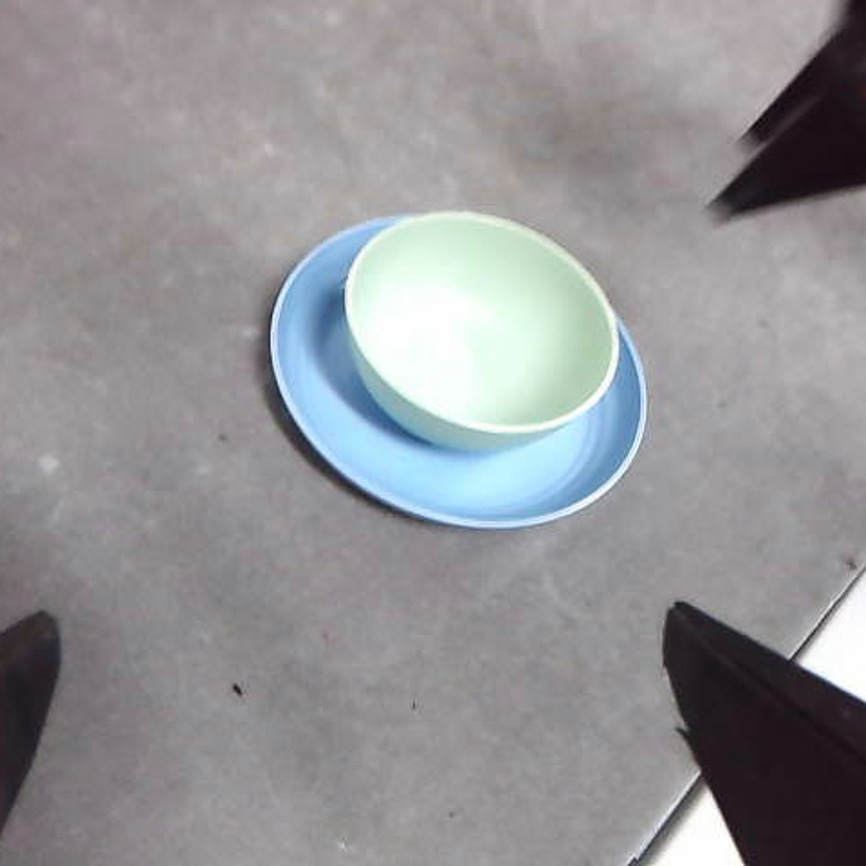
sideways move needed to align with the bowl at x=480, y=325? Reply in plain English.
Just about 6.4 centimetres to the right.
Tell me whether the jaws would still fall short of the bowl at x=480, y=325 once pushed 80 centimetres along their axis.
no
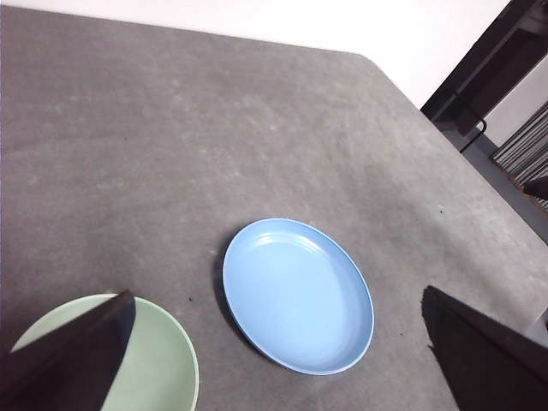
sideways move needed to align with the plate at x=295, y=294? Reply in plain English.
Just about 1.8 centimetres to the right.
Tell me whether the jaws would still fall short of the plate at x=295, y=294 once pushed 61 centimetres along their axis.
no
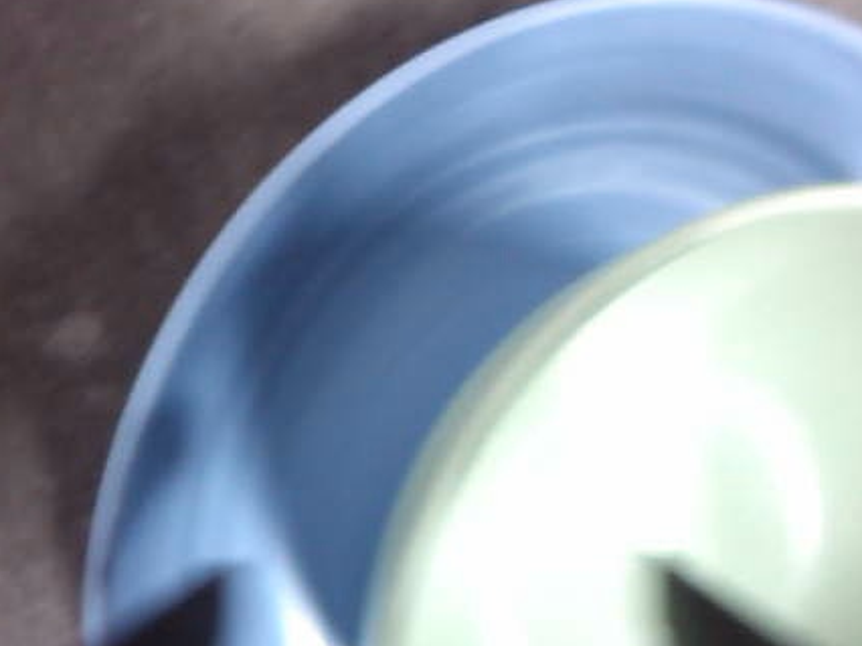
sideways move needed to align with the bowl at x=796, y=485? Reply in plain English.
Just about 6.7 centimetres to the right.
Tell me whether the jaws would still fall short of the bowl at x=796, y=485 once pushed 10 centimetres along their axis.
no
